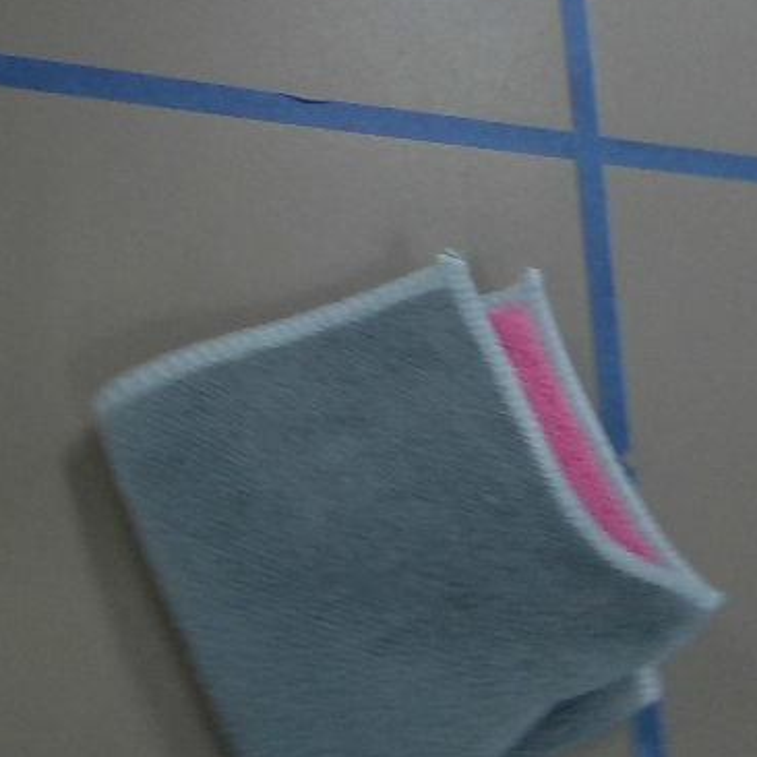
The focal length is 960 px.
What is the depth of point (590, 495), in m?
0.277
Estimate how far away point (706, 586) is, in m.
0.281
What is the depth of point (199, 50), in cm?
29.1
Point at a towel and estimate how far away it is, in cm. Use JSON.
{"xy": [389, 578], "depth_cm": 24.7}
